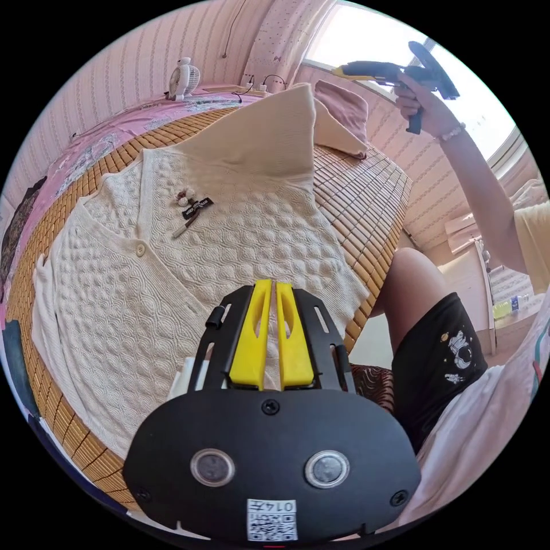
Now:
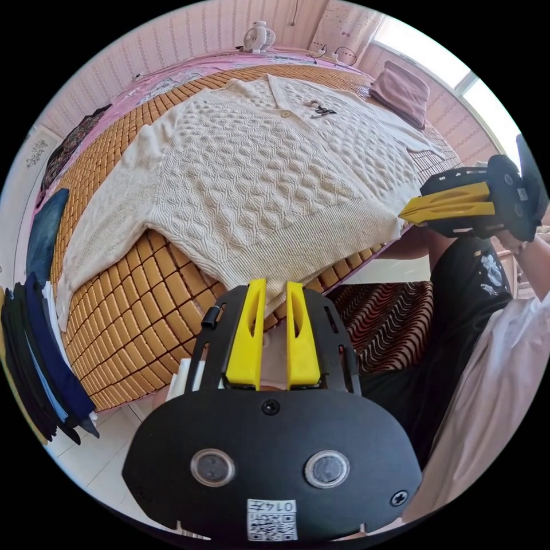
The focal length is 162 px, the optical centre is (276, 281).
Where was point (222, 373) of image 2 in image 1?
on the gripper
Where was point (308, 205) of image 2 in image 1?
hidden
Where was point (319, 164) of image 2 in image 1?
hidden
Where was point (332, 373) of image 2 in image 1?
on the gripper
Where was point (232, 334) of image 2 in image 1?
on the gripper
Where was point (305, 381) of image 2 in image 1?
on the gripper
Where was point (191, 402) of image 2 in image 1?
on the gripper
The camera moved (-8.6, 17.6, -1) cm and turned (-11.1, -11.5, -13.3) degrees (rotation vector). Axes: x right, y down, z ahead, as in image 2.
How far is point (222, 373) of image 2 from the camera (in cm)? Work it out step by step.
Same point in image 1: it moves with the camera, so can't triangulate
Depth ≈ 6.0 cm
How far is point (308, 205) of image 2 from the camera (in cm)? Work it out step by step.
Same point in image 1: hidden, so can't triangulate
Depth ≈ 17.9 cm
